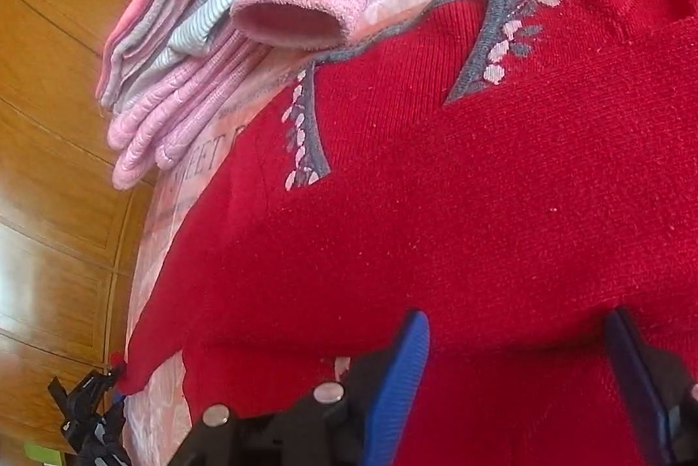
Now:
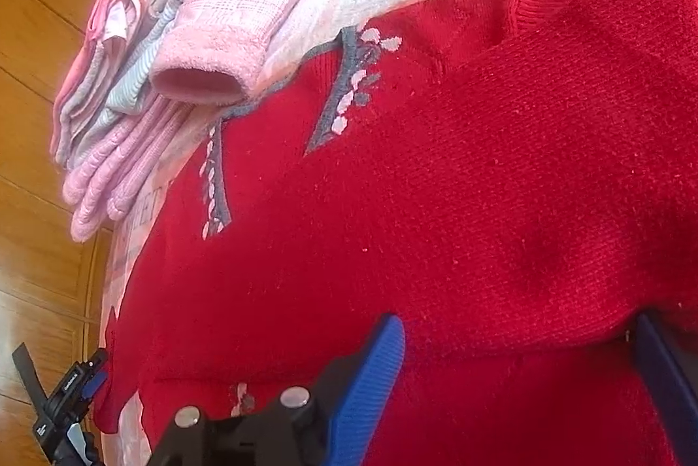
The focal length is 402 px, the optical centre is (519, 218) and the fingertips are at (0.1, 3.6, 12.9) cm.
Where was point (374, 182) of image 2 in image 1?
[563, 137]
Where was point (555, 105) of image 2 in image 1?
out of view
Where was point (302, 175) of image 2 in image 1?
[450, 123]
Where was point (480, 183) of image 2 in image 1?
[695, 151]
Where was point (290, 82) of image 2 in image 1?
[411, 27]
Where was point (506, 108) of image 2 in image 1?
out of view
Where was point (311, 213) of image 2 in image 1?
[467, 165]
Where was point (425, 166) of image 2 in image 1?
[629, 126]
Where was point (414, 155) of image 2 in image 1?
[612, 113]
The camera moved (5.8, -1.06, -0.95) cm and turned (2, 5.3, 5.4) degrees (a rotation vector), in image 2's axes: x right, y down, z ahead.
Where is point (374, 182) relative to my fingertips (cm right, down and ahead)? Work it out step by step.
In image 1: (563, 137)
Lens distortion: small
Without the rotation = (563, 137) rotated by (-2, -5.3, -5.4) degrees = (518, 150)
Shift in x = 518 − 374 = 144 px
Pixels from centre = 518 − 519 = -1 px
Depth = (focal length × move right − pixels from centre × move ahead) ÷ shift = (402 × 5.8 − (-1) × (-0.95)) ÷ 144 = (2331.6 − 0.95) ÷ 144 = 2330.65 ÷ 144 = 16.2 cm
Right of the camera ≈ -6.1 cm
Down from the camera ≈ -1.5 cm
Offset = (right, down, depth) − fingertips = (-6.1, -1.5, 16.2) − (0.1, 3.6, 12.9) = (-6.2, -5.1, 3.3) cm
Between the fingers? no
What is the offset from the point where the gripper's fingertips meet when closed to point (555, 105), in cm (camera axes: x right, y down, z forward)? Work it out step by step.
In image 1: out of view, so can't triangulate
Estimated depth ≈ 13.4 cm
Right of the camera = (x − centre x) × depth ÷ focal length = (555 − 519) × 13.4 ÷ 402 = 1.2 cm
Down from the camera = (y − centre y) × depth ÷ focal length = (105 − 218) × 13.4 ÷ 402 = -3.8 cm
Offset = (right, down, depth) − fingertips = (1.2, -3.8, 13.4) − (0.1, 3.6, 12.9) = (1.1, -7.4, 0.5) cm
Between the fingers? no
